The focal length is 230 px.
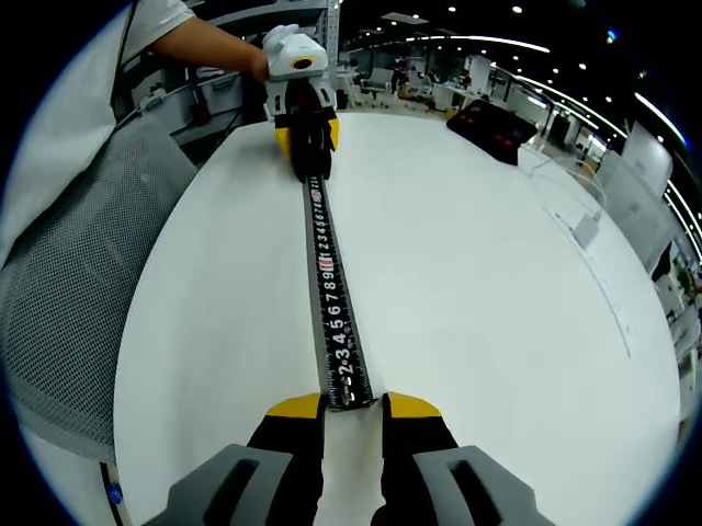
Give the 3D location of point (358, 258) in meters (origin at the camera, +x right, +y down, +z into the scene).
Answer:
(0.004, -0.017, 0.192)

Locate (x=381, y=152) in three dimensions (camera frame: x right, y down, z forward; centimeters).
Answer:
(4.5, -20.3, 33.5)

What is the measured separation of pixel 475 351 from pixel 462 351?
11mm

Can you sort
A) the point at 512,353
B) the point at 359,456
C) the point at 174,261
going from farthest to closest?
the point at 174,261 > the point at 512,353 > the point at 359,456

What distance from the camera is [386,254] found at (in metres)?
0.196

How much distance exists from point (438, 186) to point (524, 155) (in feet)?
1.665

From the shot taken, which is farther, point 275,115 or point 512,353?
point 275,115

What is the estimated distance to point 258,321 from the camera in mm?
150

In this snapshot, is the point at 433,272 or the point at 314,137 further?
the point at 314,137

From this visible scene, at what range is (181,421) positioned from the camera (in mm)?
98

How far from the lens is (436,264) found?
0.189m

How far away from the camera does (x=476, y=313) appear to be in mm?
157

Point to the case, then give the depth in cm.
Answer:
(309, 148), 23.6 cm

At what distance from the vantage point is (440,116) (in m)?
3.150

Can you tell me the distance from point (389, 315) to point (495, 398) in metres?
0.097

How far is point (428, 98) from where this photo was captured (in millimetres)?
3368

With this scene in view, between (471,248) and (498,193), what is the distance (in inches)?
6.73

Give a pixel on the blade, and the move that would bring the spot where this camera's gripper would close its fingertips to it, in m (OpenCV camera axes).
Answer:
[331,297], offset (-0.019, -0.049, 0.031)

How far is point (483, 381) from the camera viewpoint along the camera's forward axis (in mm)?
126
